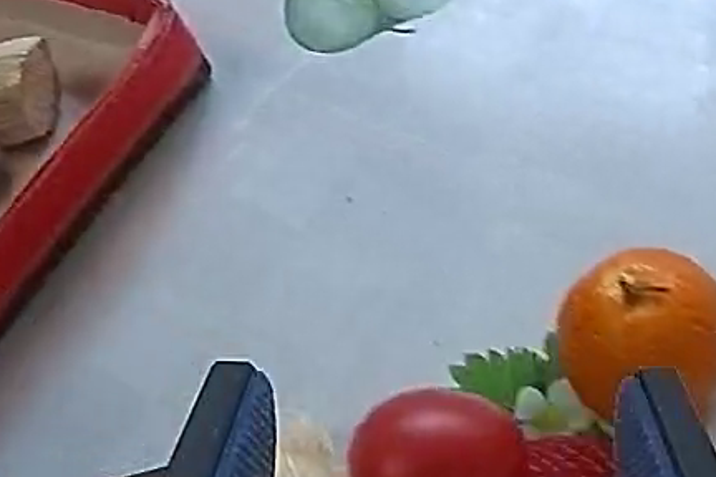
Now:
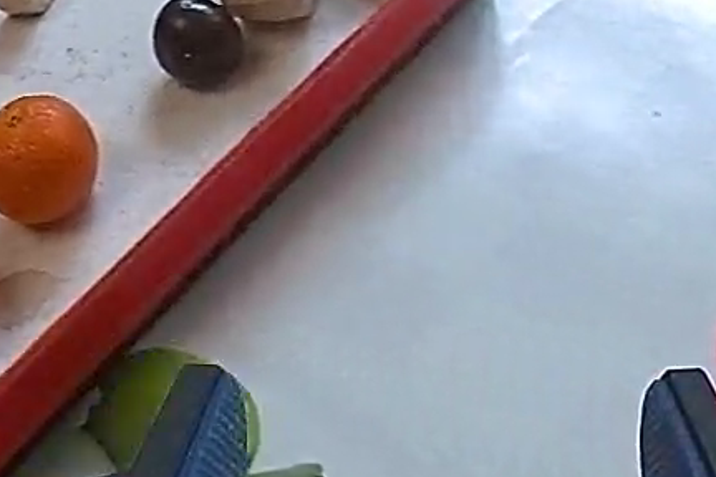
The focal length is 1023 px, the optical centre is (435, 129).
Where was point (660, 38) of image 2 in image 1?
[365, 113]
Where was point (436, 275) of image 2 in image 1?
[135, 391]
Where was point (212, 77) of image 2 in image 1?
out of view
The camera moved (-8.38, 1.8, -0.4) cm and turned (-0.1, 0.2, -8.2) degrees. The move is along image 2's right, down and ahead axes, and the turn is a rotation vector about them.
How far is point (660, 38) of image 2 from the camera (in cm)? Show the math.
In image 1: (365, 113)
Lens distortion: small
With the camera's turn undone = (365, 113) rotated by (0.1, -0.2, 8.2) degrees = (365, 101)
Shift in x = 365 - 660 = -295 px
Pixels from centre = 365 - 435 = -70 px
Depth = (focal length * move right - pixels from centre * move ahead) / shift = (1023 * (-8.38) - (-70) * (-0.4)) / (-295) = (-8572.74 - 28) / (-295) = -8600.74 / (-295) = 29.2 cm
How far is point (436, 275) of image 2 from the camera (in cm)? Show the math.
In image 1: (135, 391)
Lens distortion: too large to triangulate
Depth by eye ≈ 24.4 cm
